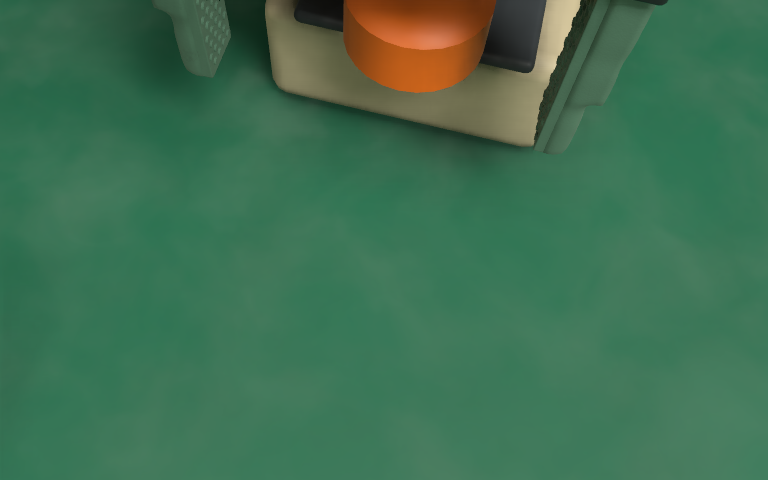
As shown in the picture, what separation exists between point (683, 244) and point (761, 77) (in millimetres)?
104

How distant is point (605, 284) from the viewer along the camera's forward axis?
290mm

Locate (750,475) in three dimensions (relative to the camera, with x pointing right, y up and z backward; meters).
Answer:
(0.130, -0.084, -0.259)

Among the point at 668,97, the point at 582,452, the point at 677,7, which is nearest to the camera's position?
the point at 582,452

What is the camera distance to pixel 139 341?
26.8 centimetres

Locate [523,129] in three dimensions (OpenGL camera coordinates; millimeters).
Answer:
(57, 45, -300)

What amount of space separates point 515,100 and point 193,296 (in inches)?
5.72

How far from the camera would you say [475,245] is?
294 mm

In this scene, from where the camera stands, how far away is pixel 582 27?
194mm

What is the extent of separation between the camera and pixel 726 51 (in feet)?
1.14

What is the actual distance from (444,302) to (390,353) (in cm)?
3.0

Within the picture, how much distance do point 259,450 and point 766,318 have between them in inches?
7.90

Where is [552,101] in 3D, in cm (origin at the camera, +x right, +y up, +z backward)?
(5.1, 4.2, -22.2)

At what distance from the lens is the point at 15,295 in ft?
0.90

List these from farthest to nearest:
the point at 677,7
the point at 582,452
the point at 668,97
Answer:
the point at 677,7 → the point at 668,97 → the point at 582,452

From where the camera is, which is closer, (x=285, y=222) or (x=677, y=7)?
(x=285, y=222)

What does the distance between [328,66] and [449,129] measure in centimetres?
5.8

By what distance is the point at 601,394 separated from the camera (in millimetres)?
270

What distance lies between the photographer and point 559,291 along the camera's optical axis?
0.942 ft

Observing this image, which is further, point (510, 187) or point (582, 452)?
point (510, 187)

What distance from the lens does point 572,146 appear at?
31.9cm

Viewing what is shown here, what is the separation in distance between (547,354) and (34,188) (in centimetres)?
21.3

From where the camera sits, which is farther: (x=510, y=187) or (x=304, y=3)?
(x=510, y=187)
